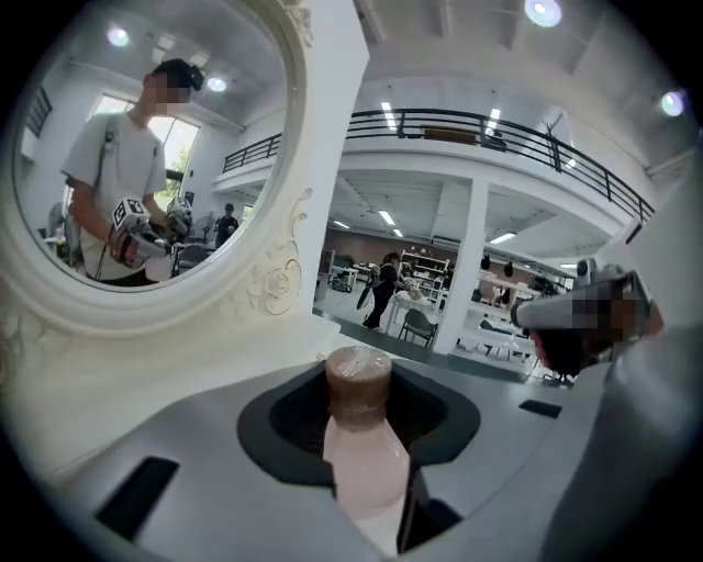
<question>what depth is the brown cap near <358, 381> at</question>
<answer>72 millimeters or so.</answer>
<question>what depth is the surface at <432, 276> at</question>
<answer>4194 millimeters or so.</answer>
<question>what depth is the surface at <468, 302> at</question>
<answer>1778 millimeters or so.</answer>
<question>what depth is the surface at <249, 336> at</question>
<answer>290 millimeters or so.</answer>
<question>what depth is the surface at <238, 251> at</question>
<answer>255 millimeters or so.</answer>
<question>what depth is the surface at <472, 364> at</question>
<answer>1825 millimeters or so.</answer>
